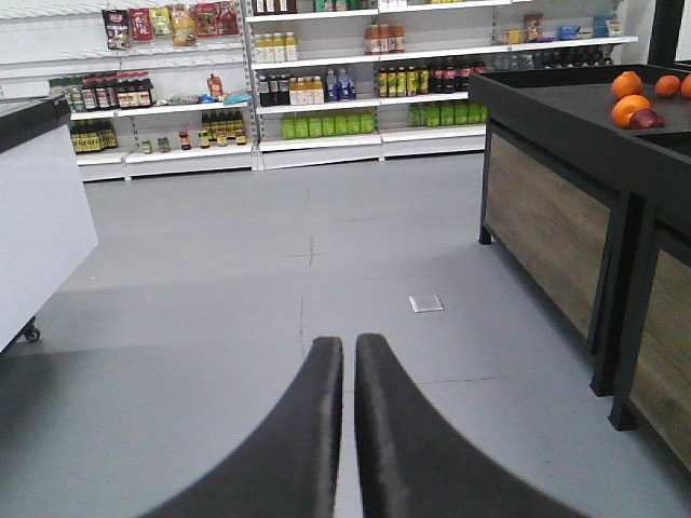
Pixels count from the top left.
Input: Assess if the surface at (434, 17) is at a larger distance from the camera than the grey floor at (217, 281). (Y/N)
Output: Y
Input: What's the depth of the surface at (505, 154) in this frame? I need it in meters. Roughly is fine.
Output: 2.04
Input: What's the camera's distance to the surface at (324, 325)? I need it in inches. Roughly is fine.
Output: 75
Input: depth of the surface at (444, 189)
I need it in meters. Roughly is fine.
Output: 3.23
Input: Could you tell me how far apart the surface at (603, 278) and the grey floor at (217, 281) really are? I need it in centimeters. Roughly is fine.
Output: 151
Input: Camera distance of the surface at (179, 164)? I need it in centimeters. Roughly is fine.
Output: 384
